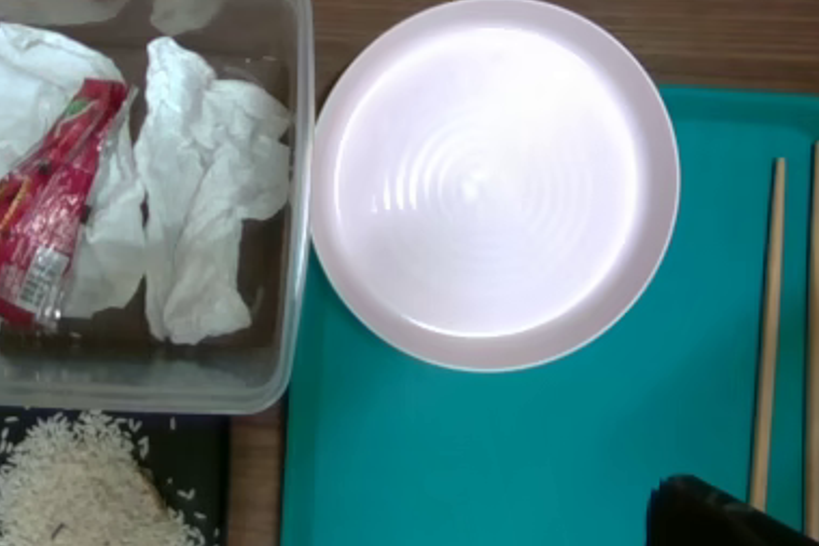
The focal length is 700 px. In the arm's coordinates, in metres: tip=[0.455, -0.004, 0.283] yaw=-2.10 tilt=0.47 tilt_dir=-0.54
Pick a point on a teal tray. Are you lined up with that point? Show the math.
Teal tray: at (470, 480)
Spot straight below the gripper: (310, 327)
Offset right in the image: about 0.089 m
Offset up in the image: about -0.082 m
Image right, in the arm's axes = (cos(yaw), sin(yaw)) = (cos(-2.10), sin(-2.10)) = (-0.505, -0.863)
Image up, in the arm's axes = (-sin(yaw), cos(yaw)) = (0.863, -0.505)
Move = offset right * image right + offset up * image up = 0.089 * (-0.505, -0.863) + (-0.082) * (0.863, -0.505) = (-0.116, -0.035) m
Goal = tip + move = (0.455, -0.004) + (-0.116, -0.035) = (0.339, -0.039) m
Length of the move = sqrt((-0.116)^2 + (-0.035)^2) = 0.121 m
Lined up (within 0.02 m)? 0.121 >= 0.02, so no
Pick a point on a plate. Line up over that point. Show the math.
Plate: at (494, 201)
Spot straight below the gripper: (310, 327)
Offset right in the image: about 0.097 m
Offset up in the image: about 0.068 m
Image right, in the arm's axes = (cos(yaw), sin(yaw)) = (cos(-2.10), sin(-2.10)) = (-0.505, -0.863)
Image up, in the arm's axes = (-sin(yaw), cos(yaw)) = (0.863, -0.505)
Move = offset right * image right + offset up * image up = 0.097 * (-0.505, -0.863) + 0.068 * (0.863, -0.505) = (0.010, -0.118) m
Goal = tip + move = (0.455, -0.004) + (0.010, -0.118) = (0.465, -0.122) m
Length of the move = sqrt(0.010^2 + (-0.118)^2) = 0.118 m
Already lined up (within 0.02 m)? 0.118 >= 0.02, so no
